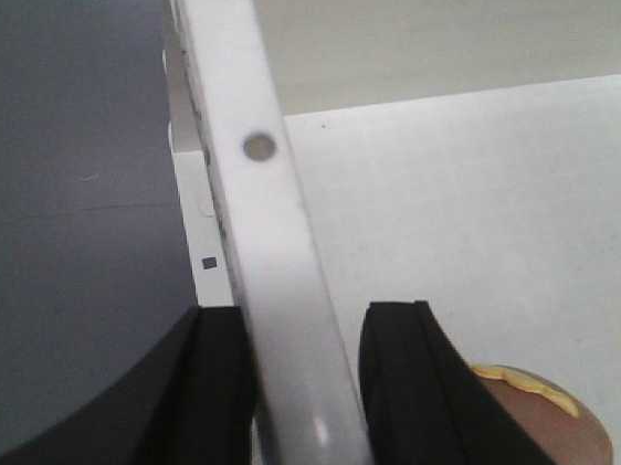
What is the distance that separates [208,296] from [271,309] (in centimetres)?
24.6

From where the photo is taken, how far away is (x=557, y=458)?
303mm

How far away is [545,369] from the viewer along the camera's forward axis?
316mm

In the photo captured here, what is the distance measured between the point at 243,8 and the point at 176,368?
0.07 meters

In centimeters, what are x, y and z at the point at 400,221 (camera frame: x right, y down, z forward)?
(5.7, -0.7, 34.4)

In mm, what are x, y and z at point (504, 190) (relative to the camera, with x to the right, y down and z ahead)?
(130, -28, 366)

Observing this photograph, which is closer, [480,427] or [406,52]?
[480,427]

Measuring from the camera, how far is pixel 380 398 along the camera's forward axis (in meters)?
0.08

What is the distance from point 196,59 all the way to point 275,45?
0.21 meters

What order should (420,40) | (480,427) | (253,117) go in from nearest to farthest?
1. (480,427)
2. (253,117)
3. (420,40)

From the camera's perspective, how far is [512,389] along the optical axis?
330 mm

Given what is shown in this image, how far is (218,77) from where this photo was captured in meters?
0.10

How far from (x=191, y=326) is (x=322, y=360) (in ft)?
0.08

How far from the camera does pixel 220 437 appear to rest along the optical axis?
75mm

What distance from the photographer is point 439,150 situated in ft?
1.20

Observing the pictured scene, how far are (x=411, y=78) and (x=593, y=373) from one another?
0.672ft

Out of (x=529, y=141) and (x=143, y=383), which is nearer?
(x=143, y=383)

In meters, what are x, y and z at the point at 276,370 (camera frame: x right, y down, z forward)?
(-0.006, 0.023, 0.094)

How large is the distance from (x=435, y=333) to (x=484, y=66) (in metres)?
0.30

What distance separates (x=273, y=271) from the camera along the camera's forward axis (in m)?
0.10

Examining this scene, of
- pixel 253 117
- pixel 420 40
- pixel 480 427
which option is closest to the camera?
pixel 480 427

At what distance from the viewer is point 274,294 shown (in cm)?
9.6

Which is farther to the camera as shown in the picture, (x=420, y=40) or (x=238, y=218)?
(x=420, y=40)
